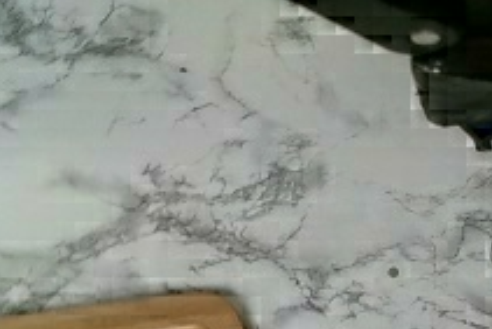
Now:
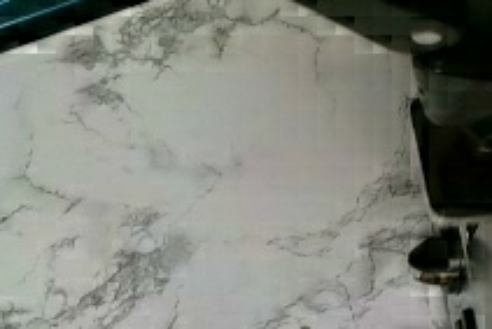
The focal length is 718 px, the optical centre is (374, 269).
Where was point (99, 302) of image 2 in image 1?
[247, 197]
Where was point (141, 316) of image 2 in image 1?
[275, 218]
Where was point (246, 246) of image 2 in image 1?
[369, 189]
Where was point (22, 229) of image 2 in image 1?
[206, 122]
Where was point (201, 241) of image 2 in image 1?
[336, 174]
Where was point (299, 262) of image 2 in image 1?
[406, 216]
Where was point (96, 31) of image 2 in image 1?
out of view
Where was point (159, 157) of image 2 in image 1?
[324, 97]
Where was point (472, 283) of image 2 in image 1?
out of view
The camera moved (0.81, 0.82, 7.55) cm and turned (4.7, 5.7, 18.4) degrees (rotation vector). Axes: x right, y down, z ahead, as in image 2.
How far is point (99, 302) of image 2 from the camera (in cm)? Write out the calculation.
In image 1: (247, 197)
Lens distortion: small
Without the rotation = (247, 197) rotated by (-4.7, -5.7, -18.4) degrees = (166, 310)
Parallax in x = 166 - 99 = 67 px
Pixels from centre = 166 - 374 = -208 px
Depth = (focal length * move right - pixels from centre * move ahead) / parallax = (718 * 0.81 - (-208) * 7.55) / 67 = (581.58 - (-1570.4)) / 67 = 2151.98 / 67 = 32.1 cm
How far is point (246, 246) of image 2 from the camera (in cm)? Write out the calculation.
In image 1: (369, 189)
Lens distortion: small
Without the rotation = (369, 189) rotated by (-4.7, -5.7, -18.4) degrees = (283, 264)
Parallax in x = 283 - 246 = 37 px
Pixels from centre = 283 - 374 = -91 px
Depth = (focal length * move right - pixels from centre * move ahead) / parallax = (718 * 0.81 - (-91) * 7.55) / 37 = (581.58 - (-687.05)) / 37 = 1268.63 / 37 = 34.3 cm
